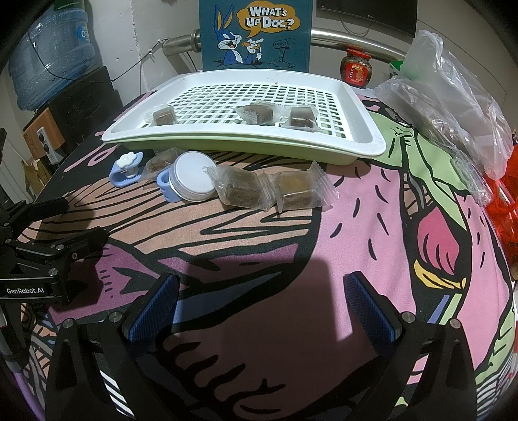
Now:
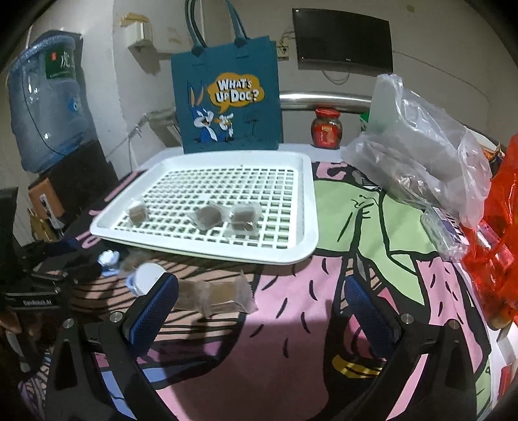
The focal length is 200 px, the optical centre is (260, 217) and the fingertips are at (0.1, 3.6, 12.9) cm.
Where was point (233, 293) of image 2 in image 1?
[310, 184]
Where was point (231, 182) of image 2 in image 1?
[270, 94]
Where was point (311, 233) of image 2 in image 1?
[377, 135]
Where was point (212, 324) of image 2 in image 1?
[282, 224]
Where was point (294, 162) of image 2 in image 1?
[332, 87]
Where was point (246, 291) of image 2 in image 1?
[322, 183]
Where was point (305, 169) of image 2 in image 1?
[349, 91]
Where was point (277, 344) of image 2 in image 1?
[361, 244]
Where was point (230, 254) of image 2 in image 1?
[301, 138]
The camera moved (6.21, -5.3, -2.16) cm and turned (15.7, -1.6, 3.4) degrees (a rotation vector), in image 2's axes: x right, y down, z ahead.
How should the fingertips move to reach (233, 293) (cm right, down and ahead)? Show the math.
Match in image 1: (310, 184)
Lens distortion: small
Corrected for the turn = (310, 184) rotated by (-15.7, 1.6, -3.4) degrees = (315, 236)
Parallax in x = 315 − 233 = 82 px
Pixels from centre = 315 − 260 = 55 px
Depth = (focal length × move right − pixels from centre × move ahead) / parallax = (200 × 6.21 − 55 × (-2.16)) / 82 = (1242 − (-118.8)) / 82 = 1360.8 / 82 = 16.6 cm
Right of the camera ≈ -2.4 cm
Down from the camera ≈ 6.8 cm
Offset = (right, down, depth) − fingertips = (-2.4, 6.8, 16.6) − (0.1, 3.6, 12.9) = (-2.5, 3.2, 3.7) cm
If I closed now, would that point be between the fingertips? no
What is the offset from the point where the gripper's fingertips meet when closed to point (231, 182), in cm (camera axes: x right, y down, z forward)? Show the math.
Match in image 1: (270, 94)
Lens distortion: significant, but it mostly cancels in the depth
Corrected for the turn = (270, 94) rotated by (-15.7, 1.6, -3.4) degrees = (269, 159)
Parallax in x = 269 − 231 = 38 px
Pixels from centre = 269 − 260 = 9 px
Depth = (focal length × move right − pixels from centre × move ahead) / parallax = (200 × 6.21 − 9 × (-2.16)) / 38 = (1242 − (-19.44)) / 38 = 1261.44 / 38 = 33.2 cm
Right of the camera = (x − centre x) × depth / focal length = (231 − 260) × 33.2 / 200 = -4.8 cm
Down from the camera = (y − centre y) × depth / focal length = (182 − 217) × 33.2 / 200 = -5.8 cm
Offset = (right, down, depth) − fingertips = (-4.8, -5.8, 33.2) − (0.1, 3.6, 12.9) = (-4.9, -9.4, 20.3) cm
If I closed now, would that point be between the fingertips? no
